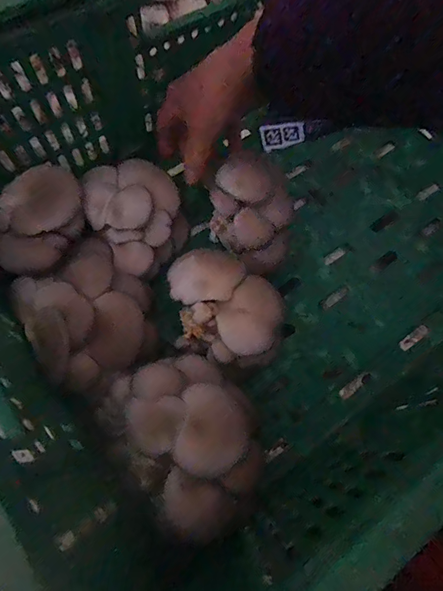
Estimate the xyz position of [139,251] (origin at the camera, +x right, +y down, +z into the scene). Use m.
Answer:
(-0.081, -0.044, 0.378)

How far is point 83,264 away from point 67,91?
146 millimetres

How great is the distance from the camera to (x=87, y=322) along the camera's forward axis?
31.2cm

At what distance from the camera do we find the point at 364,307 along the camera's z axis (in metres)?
0.425

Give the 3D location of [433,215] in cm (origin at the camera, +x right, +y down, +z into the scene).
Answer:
(26.5, -10.0, 47.8)

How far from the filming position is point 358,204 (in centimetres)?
46.5

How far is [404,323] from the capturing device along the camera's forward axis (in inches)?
16.58

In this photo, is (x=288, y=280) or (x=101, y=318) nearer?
(x=101, y=318)

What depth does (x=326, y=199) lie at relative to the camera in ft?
1.542

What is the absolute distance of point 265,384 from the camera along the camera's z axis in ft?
1.255

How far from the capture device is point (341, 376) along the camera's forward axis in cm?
39.4

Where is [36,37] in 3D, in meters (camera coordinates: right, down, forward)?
(-0.137, -0.191, 0.282)

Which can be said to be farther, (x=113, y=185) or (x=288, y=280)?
(x=288, y=280)

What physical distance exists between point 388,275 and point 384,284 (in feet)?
0.041

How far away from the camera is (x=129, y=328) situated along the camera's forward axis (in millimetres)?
322

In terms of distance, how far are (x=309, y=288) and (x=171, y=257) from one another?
6.18 inches

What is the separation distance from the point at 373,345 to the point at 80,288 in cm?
30.2

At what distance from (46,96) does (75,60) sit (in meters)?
0.038

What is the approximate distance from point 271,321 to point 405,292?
0.192m

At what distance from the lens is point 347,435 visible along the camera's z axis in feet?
1.212

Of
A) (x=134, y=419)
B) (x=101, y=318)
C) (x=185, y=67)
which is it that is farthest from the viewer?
(x=185, y=67)

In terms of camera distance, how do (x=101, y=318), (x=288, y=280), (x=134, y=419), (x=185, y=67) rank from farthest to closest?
1. (x=288, y=280)
2. (x=185, y=67)
3. (x=101, y=318)
4. (x=134, y=419)

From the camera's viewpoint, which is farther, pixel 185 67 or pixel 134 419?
pixel 185 67
